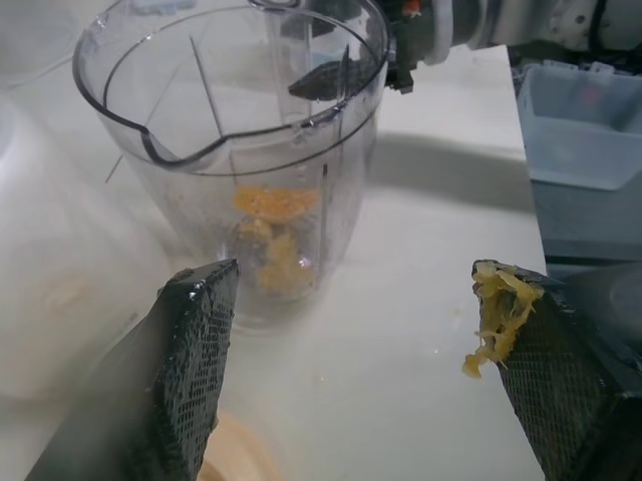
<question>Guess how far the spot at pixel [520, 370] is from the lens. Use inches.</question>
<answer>3.2 inches, roughly.</answer>
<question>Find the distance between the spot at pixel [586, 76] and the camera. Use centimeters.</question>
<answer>Somewhere near 112.6 centimeters.</answer>
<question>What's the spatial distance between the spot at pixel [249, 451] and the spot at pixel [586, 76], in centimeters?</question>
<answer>Somewhere around 135.4 centimeters.</answer>
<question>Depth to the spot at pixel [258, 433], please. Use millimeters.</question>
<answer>The spot at pixel [258, 433] sits about 238 millimeters away.</answer>
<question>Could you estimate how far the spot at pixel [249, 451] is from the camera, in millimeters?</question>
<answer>222 millimeters, roughly.</answer>
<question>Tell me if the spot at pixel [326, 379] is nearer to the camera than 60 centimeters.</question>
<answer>Yes</answer>
